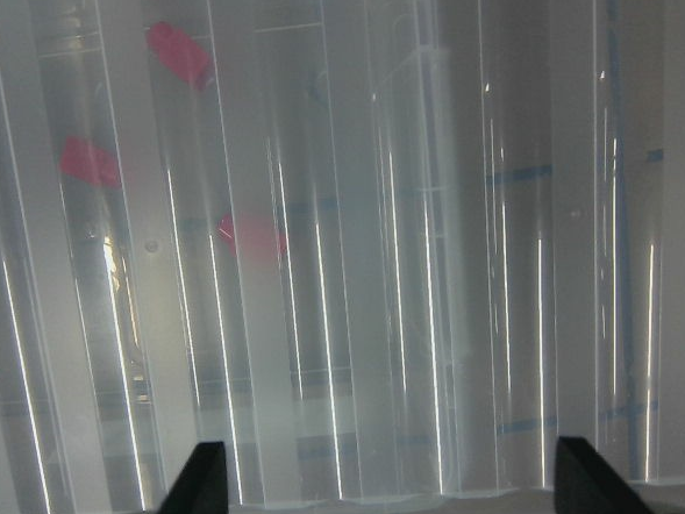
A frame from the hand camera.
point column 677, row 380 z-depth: 521 mm.
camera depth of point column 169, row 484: 527 mm.
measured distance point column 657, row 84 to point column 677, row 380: 282 mm.
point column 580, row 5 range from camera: 464 mm.
